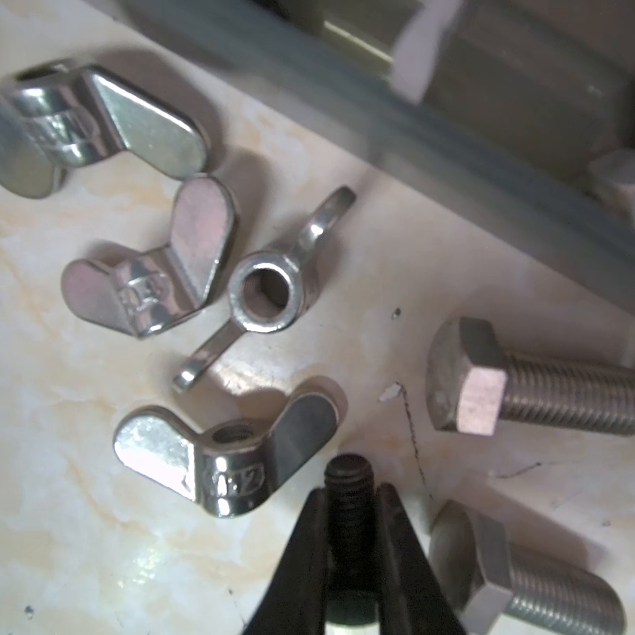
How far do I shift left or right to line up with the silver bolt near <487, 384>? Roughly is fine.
Right 3 cm

